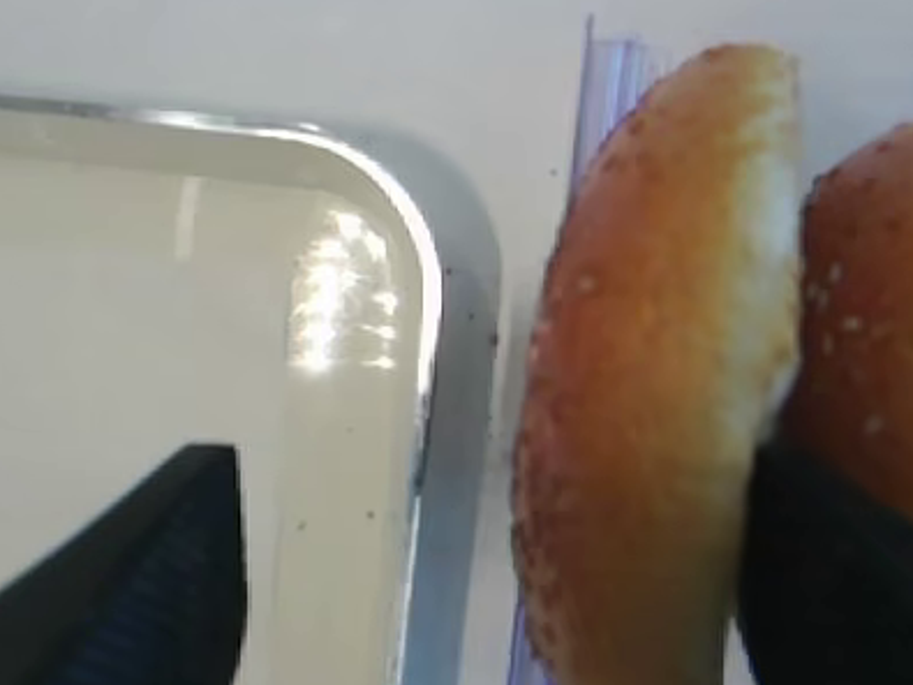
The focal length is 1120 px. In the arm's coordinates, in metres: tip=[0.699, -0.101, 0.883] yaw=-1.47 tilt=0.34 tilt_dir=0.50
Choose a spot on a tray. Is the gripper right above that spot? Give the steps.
Tray: pixel (100, 369)
Where the gripper would land: (497, 513)
Offset right in the picture ≈ -0.090 m
Offset up in the picture ≈ 0.001 m
Picture right, in the arm's axes = (cos(yaw), sin(yaw)) = (cos(-1.47), sin(-1.47)) = (0.101, -0.995)
Picture up, in the arm's axes = (-sin(yaw), cos(yaw)) = (0.995, 0.101)
Move = offset right × picture right + offset up × picture up = -0.090 × (0.101, -0.995) + 0.001 × (0.995, 0.101) = (-0.008, 0.090) m
Goal = tip + move = (0.699, -0.101) + (-0.008, 0.090) = (0.691, -0.011) m
Distance to move = √((-0.008)² + 0.090²) = 0.090 m
Lined up (within 0.02 m)? 0.090 ≥ 0.02, so no
